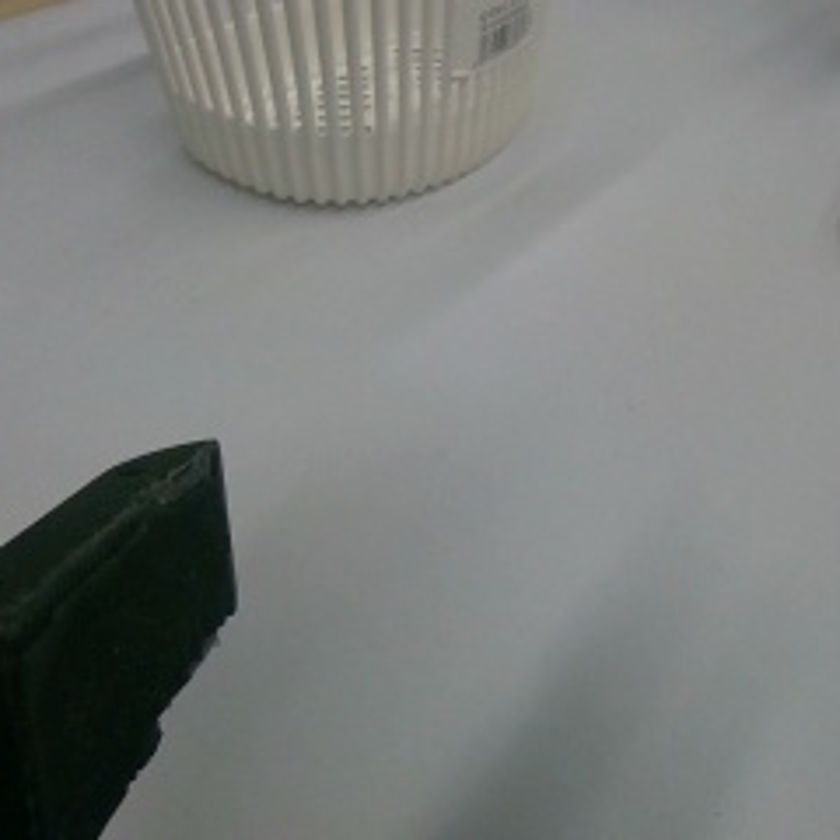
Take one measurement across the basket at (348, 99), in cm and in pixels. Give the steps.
Actual span ≈ 13.0 cm
Opposite edges: (169, 101), (530, 101)
Span in pixels = 530 - 169 = 361 px
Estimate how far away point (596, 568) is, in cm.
19.6
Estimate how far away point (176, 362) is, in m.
0.223
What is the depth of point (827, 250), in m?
0.291
